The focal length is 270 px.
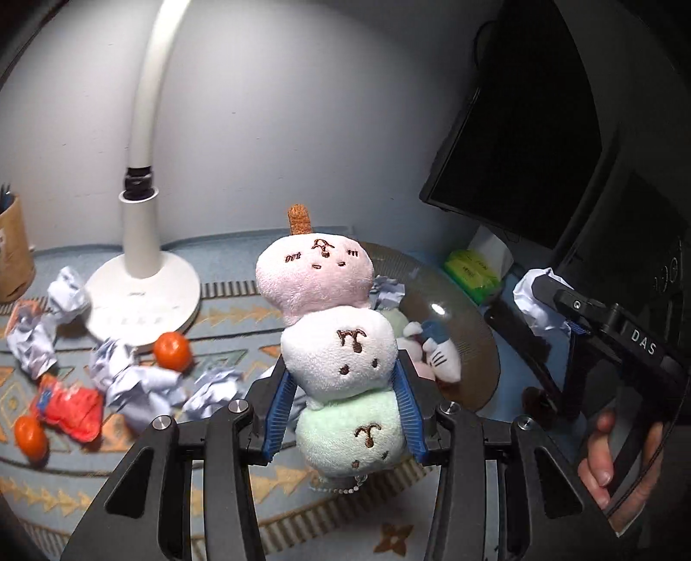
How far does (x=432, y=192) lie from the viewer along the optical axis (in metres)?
0.350

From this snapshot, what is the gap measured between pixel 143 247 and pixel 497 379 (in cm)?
41.9

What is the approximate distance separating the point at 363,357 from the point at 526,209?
59.9 cm

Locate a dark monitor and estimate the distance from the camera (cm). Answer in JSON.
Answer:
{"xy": [519, 164], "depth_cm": 36.8}

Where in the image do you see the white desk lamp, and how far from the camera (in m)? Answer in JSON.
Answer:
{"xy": [143, 297], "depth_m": 0.233}

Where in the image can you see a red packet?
(71, 410)

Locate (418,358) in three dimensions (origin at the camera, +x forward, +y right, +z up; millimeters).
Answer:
(288, 87, -81)

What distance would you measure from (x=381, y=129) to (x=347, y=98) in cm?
7.9

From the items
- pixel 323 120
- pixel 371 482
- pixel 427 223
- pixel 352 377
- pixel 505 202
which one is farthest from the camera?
pixel 427 223

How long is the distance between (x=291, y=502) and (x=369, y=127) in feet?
1.513

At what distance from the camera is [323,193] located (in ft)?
1.303

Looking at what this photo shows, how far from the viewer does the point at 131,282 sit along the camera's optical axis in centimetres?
23.9

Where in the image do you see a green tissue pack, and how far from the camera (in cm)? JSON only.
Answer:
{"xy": [472, 266], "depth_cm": 54.5}

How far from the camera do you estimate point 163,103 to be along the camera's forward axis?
19.5cm

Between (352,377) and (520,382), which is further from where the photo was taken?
(520,382)

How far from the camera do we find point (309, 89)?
27.0 cm

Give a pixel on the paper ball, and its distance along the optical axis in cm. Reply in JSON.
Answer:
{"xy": [530, 297], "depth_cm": 15.6}

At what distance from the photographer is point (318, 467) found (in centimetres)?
8.8

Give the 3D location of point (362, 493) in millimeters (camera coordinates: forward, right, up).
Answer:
(182, 18, -180)

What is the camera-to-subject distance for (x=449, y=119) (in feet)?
1.276

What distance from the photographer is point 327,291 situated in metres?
0.106

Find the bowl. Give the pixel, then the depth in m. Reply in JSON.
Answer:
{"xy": [476, 340], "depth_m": 0.321}
